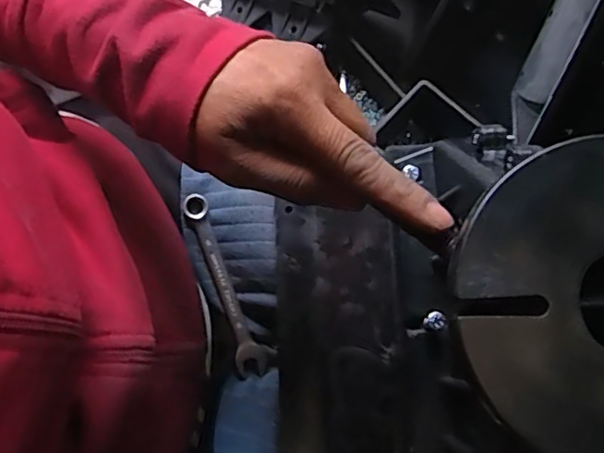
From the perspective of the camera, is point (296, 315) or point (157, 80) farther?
point (296, 315)

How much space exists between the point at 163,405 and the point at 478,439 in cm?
17.2

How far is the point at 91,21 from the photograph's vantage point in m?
0.278

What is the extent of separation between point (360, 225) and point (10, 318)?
0.807 feet

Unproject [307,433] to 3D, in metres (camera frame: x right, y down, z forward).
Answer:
(0.003, 0.137, 0.385)

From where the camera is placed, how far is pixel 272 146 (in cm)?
25.8

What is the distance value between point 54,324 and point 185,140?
0.099 m

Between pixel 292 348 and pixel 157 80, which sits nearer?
pixel 157 80

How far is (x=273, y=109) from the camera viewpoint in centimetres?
24.3

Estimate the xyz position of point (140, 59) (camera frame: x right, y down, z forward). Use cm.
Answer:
(-7.3, -7.5, 26.3)

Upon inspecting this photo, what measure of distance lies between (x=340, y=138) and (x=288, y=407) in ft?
0.729

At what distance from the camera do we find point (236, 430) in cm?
38.8

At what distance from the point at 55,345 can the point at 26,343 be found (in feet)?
0.043

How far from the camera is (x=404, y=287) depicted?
340 mm

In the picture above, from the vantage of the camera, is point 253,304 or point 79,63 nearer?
point 79,63

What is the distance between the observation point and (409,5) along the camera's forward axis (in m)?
0.861

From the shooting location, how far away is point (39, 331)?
8.05 inches

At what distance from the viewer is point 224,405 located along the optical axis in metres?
0.400

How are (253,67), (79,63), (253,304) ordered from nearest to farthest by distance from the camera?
(253,67)
(79,63)
(253,304)

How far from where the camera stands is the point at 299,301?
1.330 ft

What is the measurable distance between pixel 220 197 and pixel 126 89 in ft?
0.521

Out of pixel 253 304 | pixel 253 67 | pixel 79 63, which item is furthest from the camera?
pixel 253 304

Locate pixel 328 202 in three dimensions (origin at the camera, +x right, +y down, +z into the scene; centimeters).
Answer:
(1.2, -1.1, 26.5)
